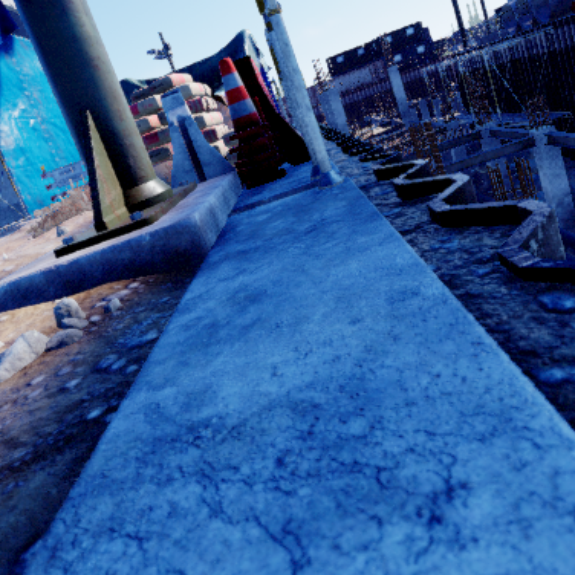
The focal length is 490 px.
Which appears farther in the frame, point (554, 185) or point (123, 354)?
point (554, 185)

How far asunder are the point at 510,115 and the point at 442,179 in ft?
99.9

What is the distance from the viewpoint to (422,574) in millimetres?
436

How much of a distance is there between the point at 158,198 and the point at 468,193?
5.06 ft

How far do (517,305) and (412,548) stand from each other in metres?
0.51

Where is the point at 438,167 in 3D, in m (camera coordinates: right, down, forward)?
(4.00, -3.30, 13.30)

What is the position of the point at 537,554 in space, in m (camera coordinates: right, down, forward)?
(0.19, 0.20, 0.42)

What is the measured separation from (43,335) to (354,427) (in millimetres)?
1192

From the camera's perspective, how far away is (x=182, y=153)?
361 centimetres

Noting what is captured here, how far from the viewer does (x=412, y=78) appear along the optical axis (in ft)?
189

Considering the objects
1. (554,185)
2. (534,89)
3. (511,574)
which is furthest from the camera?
(534,89)

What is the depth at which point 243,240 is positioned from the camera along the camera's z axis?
1768 mm

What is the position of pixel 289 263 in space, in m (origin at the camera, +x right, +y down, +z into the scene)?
(0.00, -0.07, 1.32)

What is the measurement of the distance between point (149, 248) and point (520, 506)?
1.66 m

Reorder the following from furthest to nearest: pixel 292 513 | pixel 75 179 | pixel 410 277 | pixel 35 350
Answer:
pixel 75 179 → pixel 35 350 → pixel 410 277 → pixel 292 513

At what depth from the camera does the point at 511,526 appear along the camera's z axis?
1.48ft

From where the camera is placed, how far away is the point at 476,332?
0.73 meters

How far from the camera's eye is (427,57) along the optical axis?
5900 cm

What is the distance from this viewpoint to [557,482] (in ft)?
1.56

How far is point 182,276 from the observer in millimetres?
1840

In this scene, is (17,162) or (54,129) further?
(54,129)

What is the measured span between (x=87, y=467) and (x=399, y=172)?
1.86 meters

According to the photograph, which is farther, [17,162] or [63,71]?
[17,162]
